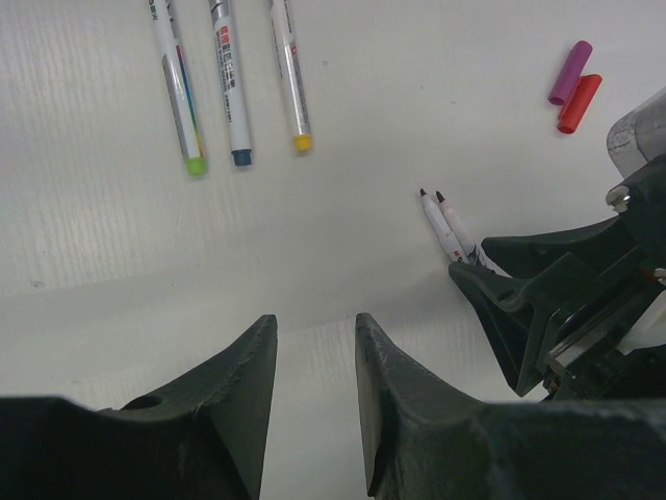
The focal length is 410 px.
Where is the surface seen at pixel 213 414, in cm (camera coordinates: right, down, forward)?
(-2.1, 2.7, 6.7)

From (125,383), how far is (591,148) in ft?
1.097

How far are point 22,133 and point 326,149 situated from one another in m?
0.147

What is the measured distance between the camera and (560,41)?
0.269 metres

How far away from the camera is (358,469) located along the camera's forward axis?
257mm

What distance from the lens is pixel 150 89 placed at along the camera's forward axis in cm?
20.0

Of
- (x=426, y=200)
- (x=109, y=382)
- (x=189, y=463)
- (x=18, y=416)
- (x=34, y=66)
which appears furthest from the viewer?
(x=426, y=200)

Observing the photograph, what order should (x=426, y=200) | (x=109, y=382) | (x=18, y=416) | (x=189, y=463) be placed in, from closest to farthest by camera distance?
(x=18, y=416), (x=189, y=463), (x=109, y=382), (x=426, y=200)

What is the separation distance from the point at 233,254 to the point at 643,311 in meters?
0.180

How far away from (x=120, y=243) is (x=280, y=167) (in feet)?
0.300

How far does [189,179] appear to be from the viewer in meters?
0.210

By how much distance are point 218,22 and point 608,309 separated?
0.209m

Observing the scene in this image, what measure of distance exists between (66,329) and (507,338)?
0.222 m

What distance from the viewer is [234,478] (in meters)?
0.082

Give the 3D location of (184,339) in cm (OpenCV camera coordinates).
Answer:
(-8.3, 4.6, 21.7)

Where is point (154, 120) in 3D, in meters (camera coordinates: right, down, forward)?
(-0.093, -0.067, 0.202)

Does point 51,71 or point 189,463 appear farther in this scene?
point 51,71

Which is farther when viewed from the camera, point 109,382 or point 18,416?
point 109,382

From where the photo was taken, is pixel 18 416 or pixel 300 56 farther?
pixel 300 56

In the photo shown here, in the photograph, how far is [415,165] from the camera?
0.247 meters

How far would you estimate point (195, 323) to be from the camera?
218 millimetres

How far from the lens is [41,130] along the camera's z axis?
0.189 metres

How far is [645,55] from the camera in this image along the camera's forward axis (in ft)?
0.957
